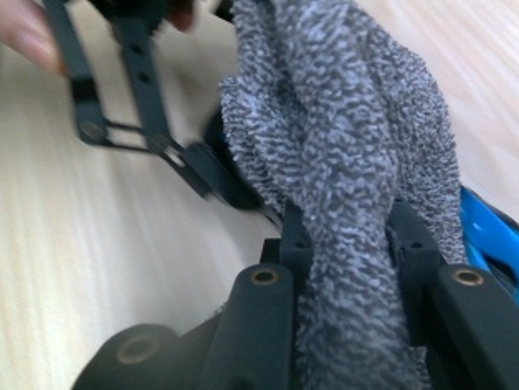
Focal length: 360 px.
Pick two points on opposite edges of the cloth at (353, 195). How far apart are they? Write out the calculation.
Physical span ~ 6.4 cm
Opposite edges: (271, 206), (460, 182)
Apparent span = sqrt((460 - 271)**2 + (206 - 182)**2) = 191 px
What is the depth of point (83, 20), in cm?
23.7
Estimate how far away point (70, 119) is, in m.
0.204
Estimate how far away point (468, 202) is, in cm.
12.7
